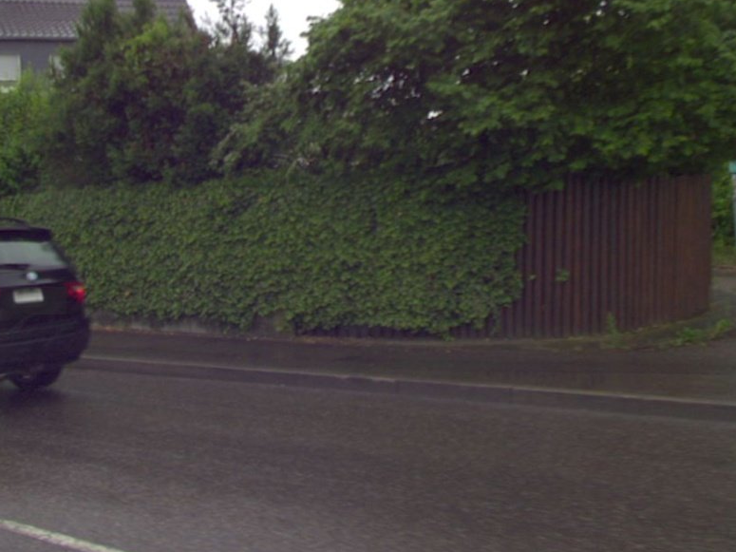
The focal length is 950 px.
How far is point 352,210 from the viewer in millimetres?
10855

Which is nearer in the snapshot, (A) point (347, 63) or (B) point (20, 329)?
(B) point (20, 329)

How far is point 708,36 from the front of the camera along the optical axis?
994 cm

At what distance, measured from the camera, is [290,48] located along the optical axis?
467 inches

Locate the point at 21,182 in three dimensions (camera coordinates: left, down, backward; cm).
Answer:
(507, -131, -1327)

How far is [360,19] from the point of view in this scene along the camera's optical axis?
9981mm

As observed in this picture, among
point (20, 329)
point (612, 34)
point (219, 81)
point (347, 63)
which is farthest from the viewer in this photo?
point (219, 81)

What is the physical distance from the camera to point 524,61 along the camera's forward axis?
1032cm

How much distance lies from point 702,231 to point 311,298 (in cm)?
452

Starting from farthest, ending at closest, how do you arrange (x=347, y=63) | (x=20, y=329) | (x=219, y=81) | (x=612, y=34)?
(x=219, y=81) > (x=347, y=63) > (x=612, y=34) > (x=20, y=329)

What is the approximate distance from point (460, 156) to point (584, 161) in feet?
4.28

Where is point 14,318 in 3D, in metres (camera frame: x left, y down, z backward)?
(2.63, 0.32, -6.79)

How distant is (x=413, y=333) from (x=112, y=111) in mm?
4878

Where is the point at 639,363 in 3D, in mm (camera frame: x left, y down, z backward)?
(-2399, 756, -9211)

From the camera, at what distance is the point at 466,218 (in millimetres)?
10675

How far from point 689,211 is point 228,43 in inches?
224

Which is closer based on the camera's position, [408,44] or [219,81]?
[408,44]

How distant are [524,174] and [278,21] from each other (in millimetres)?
3826

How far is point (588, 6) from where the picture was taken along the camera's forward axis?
9.98 meters

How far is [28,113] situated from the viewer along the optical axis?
14232mm

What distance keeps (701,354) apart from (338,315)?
12.2ft

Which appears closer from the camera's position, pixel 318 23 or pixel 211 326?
pixel 318 23

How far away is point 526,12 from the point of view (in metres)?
10.4
